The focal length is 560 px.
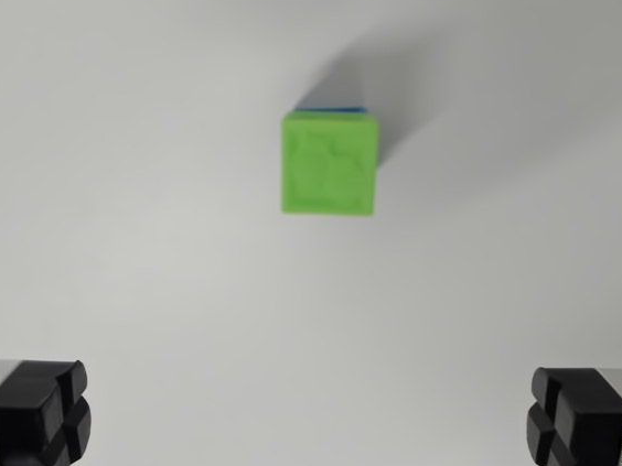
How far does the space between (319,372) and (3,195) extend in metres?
0.289

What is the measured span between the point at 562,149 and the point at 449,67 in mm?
106

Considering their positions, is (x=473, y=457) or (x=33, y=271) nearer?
(x=33, y=271)

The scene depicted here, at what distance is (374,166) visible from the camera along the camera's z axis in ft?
1.041

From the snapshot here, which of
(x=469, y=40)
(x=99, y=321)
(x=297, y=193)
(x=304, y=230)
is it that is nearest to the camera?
(x=297, y=193)

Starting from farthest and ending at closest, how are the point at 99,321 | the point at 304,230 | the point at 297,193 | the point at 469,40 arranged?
the point at 99,321, the point at 304,230, the point at 469,40, the point at 297,193

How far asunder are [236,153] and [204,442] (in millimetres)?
262

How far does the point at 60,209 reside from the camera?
17.38 inches

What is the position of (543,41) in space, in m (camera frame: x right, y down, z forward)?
(0.163, -0.135, 0.392)

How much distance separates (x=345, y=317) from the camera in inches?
18.18

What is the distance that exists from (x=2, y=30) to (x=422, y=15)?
29.7 cm

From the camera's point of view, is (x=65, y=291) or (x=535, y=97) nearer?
(x=535, y=97)

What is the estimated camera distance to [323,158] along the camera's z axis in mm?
318

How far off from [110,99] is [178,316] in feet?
0.588

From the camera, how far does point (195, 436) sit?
50.1 cm

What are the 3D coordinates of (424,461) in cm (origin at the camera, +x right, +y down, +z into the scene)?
(10.1, 20.4, 50.1)

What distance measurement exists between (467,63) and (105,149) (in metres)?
0.274

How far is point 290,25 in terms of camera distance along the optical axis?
39.5cm

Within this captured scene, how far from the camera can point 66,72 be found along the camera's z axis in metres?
0.410

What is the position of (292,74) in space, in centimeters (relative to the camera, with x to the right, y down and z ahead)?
(-1.3, -11.5, 40.4)

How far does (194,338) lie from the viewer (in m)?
0.472

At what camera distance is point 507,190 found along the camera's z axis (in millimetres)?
425
